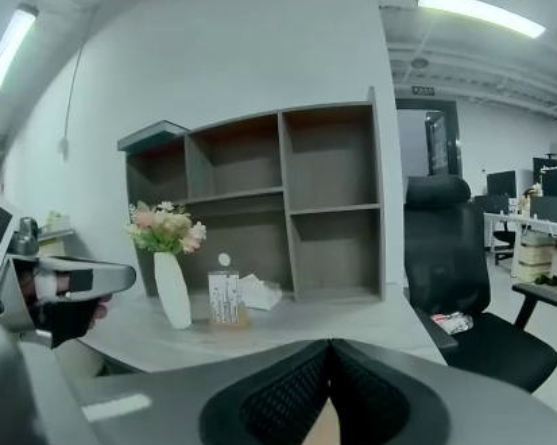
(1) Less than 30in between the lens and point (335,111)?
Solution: Yes
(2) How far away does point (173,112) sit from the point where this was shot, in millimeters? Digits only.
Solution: 766
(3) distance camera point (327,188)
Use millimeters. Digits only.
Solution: 628
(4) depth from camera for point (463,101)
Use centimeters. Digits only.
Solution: 208.7
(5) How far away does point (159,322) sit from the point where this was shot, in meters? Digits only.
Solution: 0.552
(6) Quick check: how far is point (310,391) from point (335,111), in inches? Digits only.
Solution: 23.2
